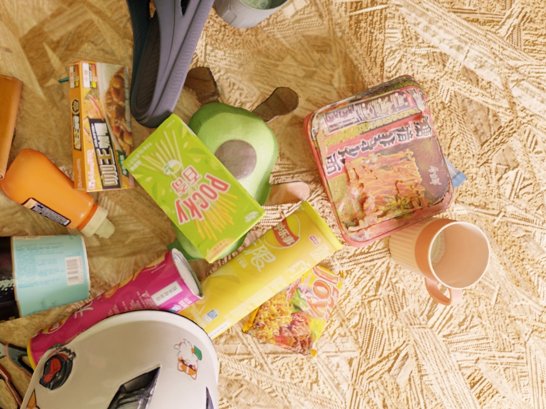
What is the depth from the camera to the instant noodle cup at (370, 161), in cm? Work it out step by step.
Opposite edges: (354, 94), (405, 228)
Real size parallel to the image plane: about 18.5 cm
Apparent size = sqrt((405 - 354)^2 + (228 - 94)^2) = 143 px
Focal length: about 570 px
Distance from the camera = focal length * real size / apparent size = 570 * 18.5 / 143 = 73.7 cm
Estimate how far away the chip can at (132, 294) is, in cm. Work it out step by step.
Opposite edges: (31, 367), (192, 271)
Real size parallel to the image plane: about 22.5 cm
Apparent size = sqrt((192 - 31)^2 + (367 - 271)^2) = 187 px
Distance from the camera = focal length * real size / apparent size = 570 * 22.5 / 187 = 68.6 cm
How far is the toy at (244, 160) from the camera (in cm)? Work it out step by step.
Opposite edges: (199, 67), (199, 258)
Real size parallel to the image plane: about 23.7 cm
Apparent size = 258 - 67 = 191 px
Distance from the camera = focal length * real size / apparent size = 570 * 23.7 / 191 = 70.7 cm
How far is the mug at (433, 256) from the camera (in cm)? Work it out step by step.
Opposite edges: (393, 234), (461, 301)
Real size parallel to the image plane: about 12.4 cm
Apparent size = sqrt((461 - 393)^2 + (301 - 234)^2) = 95 px
Distance from the camera = focal length * real size / apparent size = 570 * 12.4 / 95 = 74.4 cm
